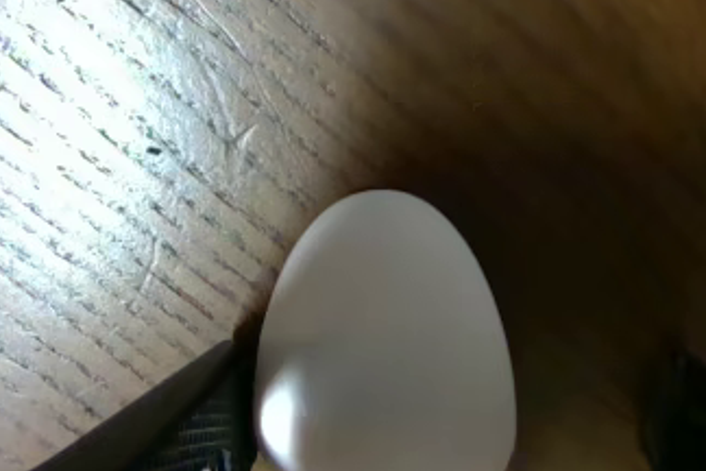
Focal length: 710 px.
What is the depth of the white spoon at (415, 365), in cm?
8.8
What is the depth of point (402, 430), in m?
0.085
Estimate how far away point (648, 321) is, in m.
0.094
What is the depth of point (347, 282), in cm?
8.3
